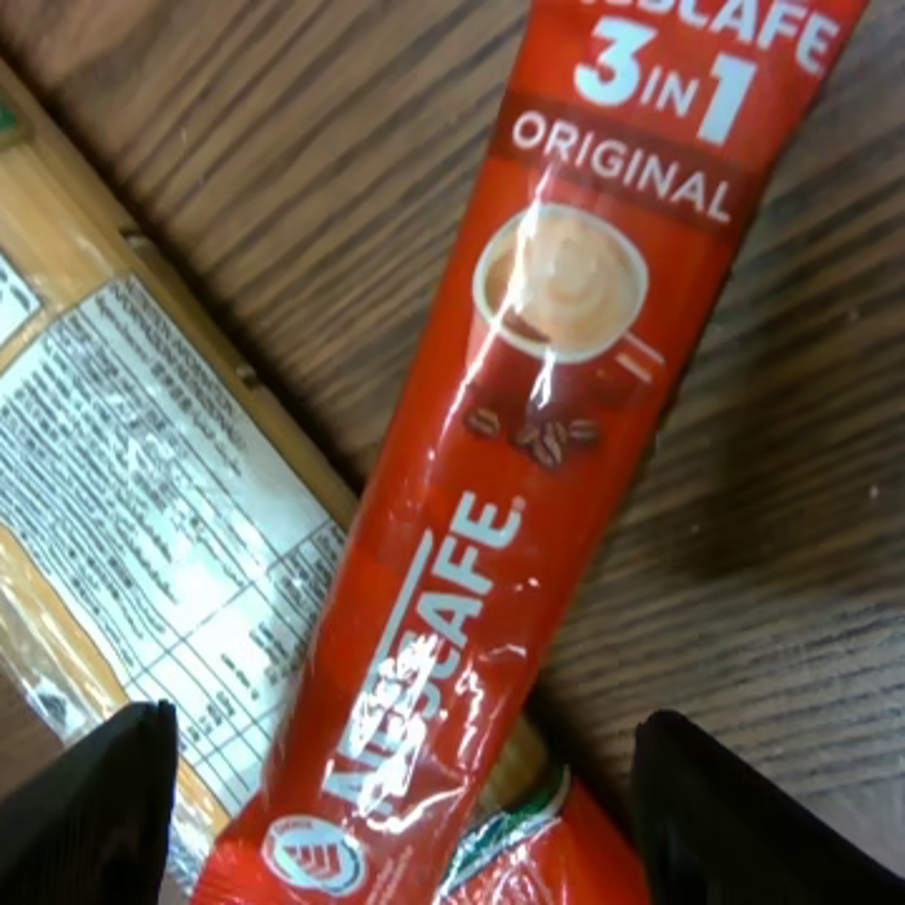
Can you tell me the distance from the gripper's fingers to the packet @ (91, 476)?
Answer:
6.2 centimetres
